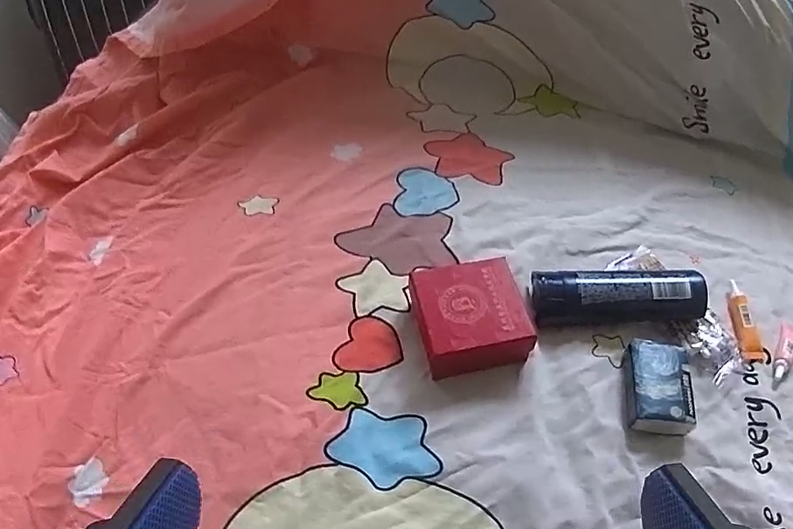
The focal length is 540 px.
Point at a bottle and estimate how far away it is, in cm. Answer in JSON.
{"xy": [564, 295], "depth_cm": 36.9}
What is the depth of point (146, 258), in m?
0.40
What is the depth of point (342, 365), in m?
0.36
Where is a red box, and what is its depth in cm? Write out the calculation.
Location: (472, 311)
Endpoints: (418, 326), (525, 304)
Apparent size = sqrt((525 - 418)**2 + (326 - 304)**2) = 109 px
Physical size ~ 7.2 cm
Distance from the camera = focal length * physical size / apparent size = 540 * 7.2 / 109 = 35.7 cm
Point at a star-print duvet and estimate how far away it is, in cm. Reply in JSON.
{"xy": [433, 31], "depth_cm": 52.1}
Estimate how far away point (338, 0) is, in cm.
49.4
